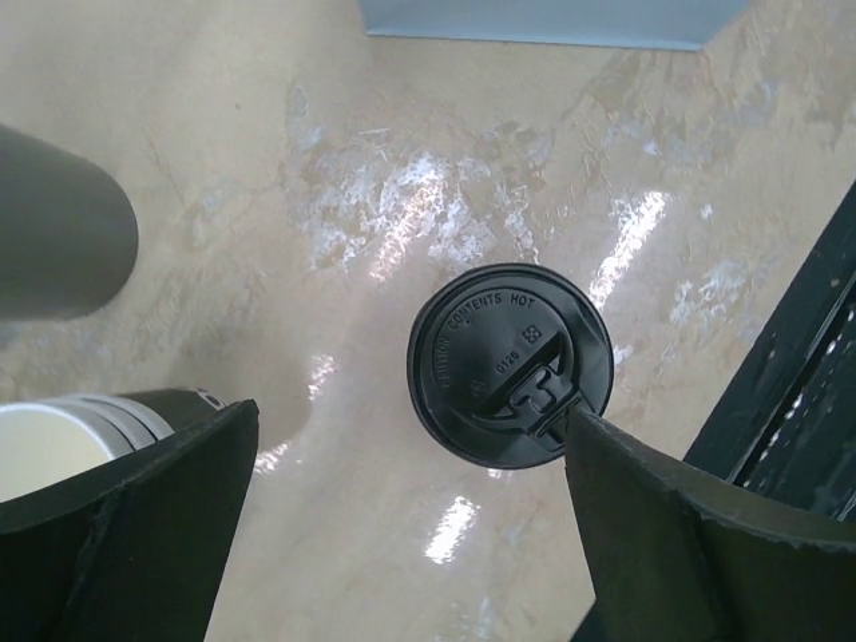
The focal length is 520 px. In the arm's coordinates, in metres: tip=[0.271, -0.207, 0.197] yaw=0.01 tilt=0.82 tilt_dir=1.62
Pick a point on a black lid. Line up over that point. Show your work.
Black lid: at (510, 348)
Where the gripper would land: (420, 380)
Offset right in the image ≈ 0.037 m
Offset up in the image ≈ 0.014 m
Image right, in the arm's axes = (cos(yaw), sin(yaw)) = (cos(0.01), sin(0.01)) = (1.000, 0.010)
Image up, in the arm's axes = (-sin(yaw), cos(yaw)) = (-0.010, 1.000)
Move = offset right × image right + offset up × image up = 0.037 × (1.000, 0.010) + 0.014 × (-0.010, 1.000) = (0.037, 0.014) m
Goal = tip + move = (0.271, -0.207) + (0.037, 0.014) = (0.308, -0.193) m
Length of the move = √(0.037² + 0.014²) = 0.040 m
Already lined up (within 0.02 m)? 0.040 ≥ 0.02, so no
